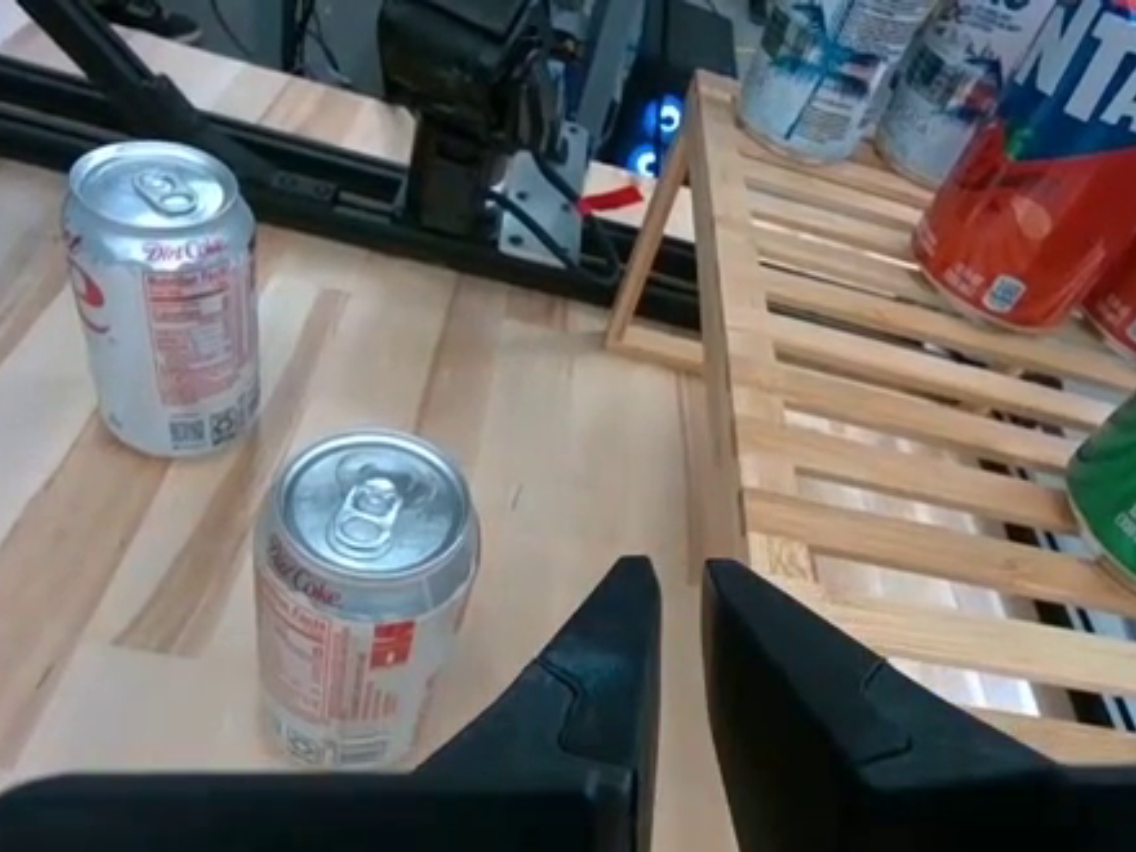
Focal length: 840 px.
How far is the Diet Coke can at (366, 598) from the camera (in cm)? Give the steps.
Real size ≈ 5.9 cm
Endpoints: (256, 598), (466, 598)
Apparent size = 466 - 256 = 210 px
Depth = focal length · real size / apparent size = 840 · 5.9 / 210 = 23.6 cm
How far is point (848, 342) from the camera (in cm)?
27.6
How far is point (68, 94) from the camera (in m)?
0.49
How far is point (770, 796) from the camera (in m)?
0.08
